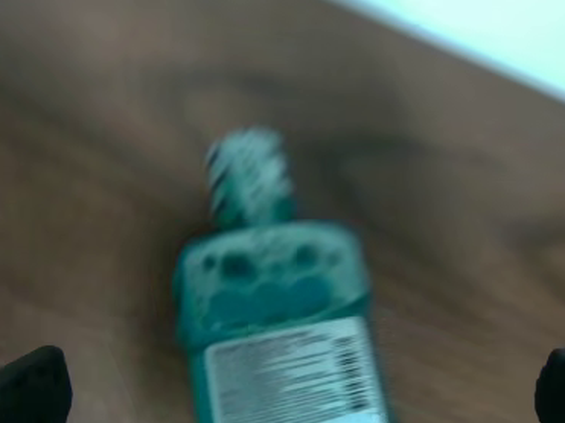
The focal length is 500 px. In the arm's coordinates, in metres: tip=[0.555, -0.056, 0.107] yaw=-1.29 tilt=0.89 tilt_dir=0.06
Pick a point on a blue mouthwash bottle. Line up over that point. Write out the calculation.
Blue mouthwash bottle: pixel (271, 277)
Going straight down, the gripper lands at: (239, 390)
Gap right in the picture: about 0.010 m
Gap up in the picture: about 0.037 m
Picture right, in the arm's axes = (cos(yaw), sin(yaw)) = (cos(-1.29), sin(-1.29)) = (0.277, -0.961)
Picture up, in the arm's axes = (-sin(yaw), cos(yaw)) = (0.961, 0.277)
Move = gap right * picture right + gap up * picture up = 0.010 * (0.277, -0.961) + 0.037 * (0.961, 0.277) = (0.038, 0.001) m
New position = tip + move = (0.555, -0.056) + (0.038, 0.001) = (0.593, -0.055) m
Length of the move = sqrt(0.038^2 + 0.001^2) = 0.038 m
Lined up before moving (within 0.02 m)? 0.038 >= 0.02, so no
